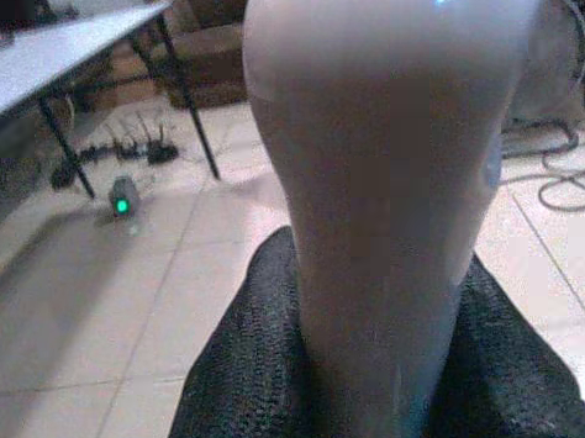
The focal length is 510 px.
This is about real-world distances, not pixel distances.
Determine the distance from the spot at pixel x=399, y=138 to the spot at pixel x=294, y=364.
3.0 centimeters

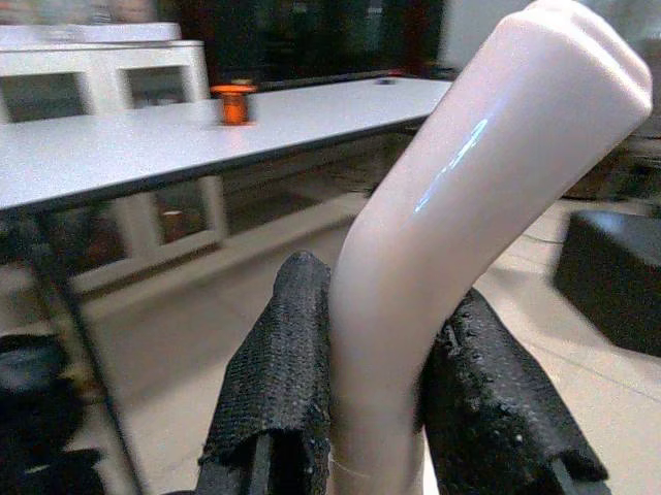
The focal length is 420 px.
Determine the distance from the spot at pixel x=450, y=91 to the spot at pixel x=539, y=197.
2.1 centimeters

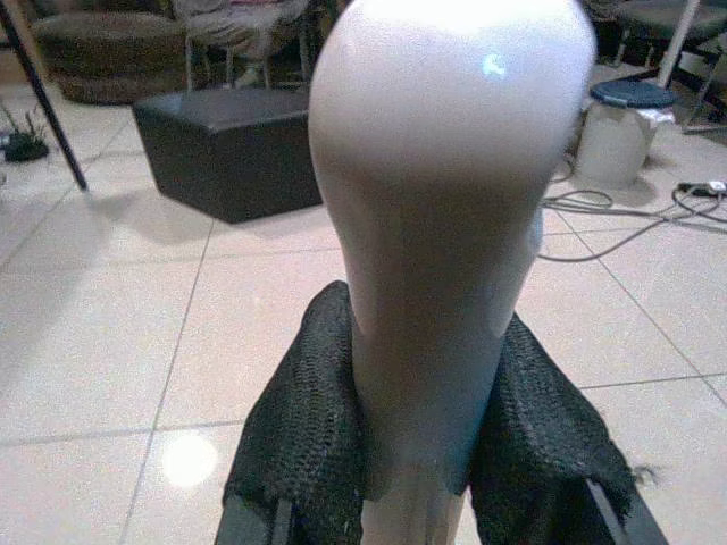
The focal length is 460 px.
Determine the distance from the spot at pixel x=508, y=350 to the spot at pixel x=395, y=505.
3.1 centimeters

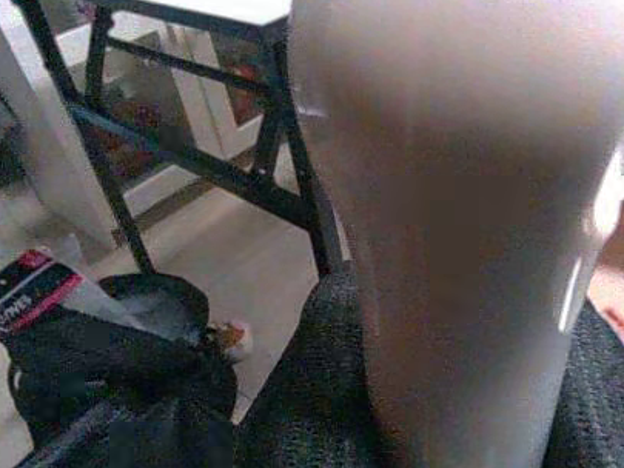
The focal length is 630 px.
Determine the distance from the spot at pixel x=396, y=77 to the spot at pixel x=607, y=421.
3.9 centimeters

